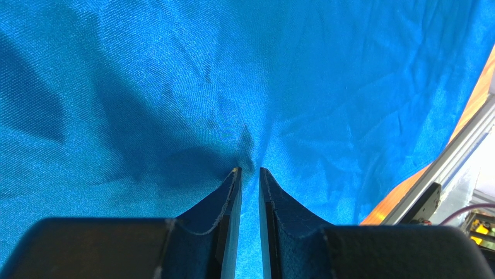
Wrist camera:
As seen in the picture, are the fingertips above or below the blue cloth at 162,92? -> The fingertips appear below the blue cloth at 162,92 in the picture.
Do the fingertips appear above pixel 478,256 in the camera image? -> Yes.
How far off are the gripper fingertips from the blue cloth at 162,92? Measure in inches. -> Something like 2.7 inches.
